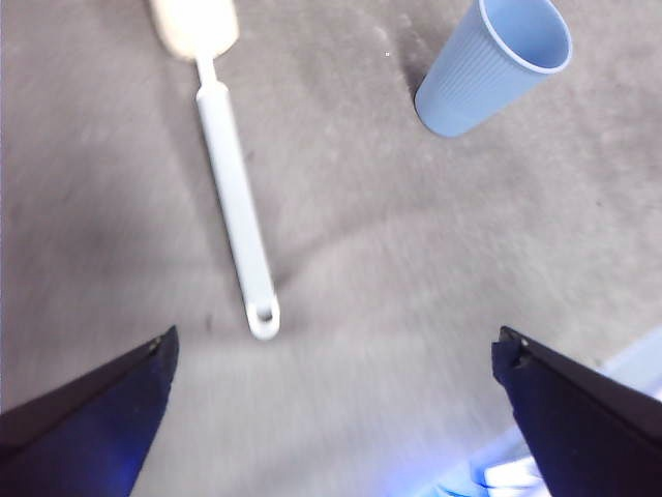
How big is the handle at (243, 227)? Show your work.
Real size: about 17.9 cm
Opposite edges: (208, 80), (269, 337)
Size in pixels = sqrt((269 - 208)^2 + (337 - 80)^2) = 264 px
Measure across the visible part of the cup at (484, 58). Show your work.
Real size: about 7.0 cm
Opposite edges: (461, 21), (512, 101)
Size in pixels = sqrt((512 - 461)^2 + (101 - 21)^2) = 95 px
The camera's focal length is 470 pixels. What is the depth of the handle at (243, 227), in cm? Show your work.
Depth = focal length * real size / size in pixels = 470 * 17.9 / 264 = 31.9 cm
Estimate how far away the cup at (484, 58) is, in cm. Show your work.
Depth = focal length * real size / size in pixels = 470 * 7.0 / 95 = 34.6 cm
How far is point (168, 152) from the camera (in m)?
0.32
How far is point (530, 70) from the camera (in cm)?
32.1
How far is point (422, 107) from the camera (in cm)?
40.4
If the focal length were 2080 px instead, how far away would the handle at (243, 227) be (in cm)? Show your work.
Depth = focal length * real size / size in pixels = 2080 * 17.9 / 264 = 141.0 cm
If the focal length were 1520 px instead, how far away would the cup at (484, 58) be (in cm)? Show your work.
Depth = focal length * real size / size in pixels = 1520 * 7.0 / 95 = 112.0 cm
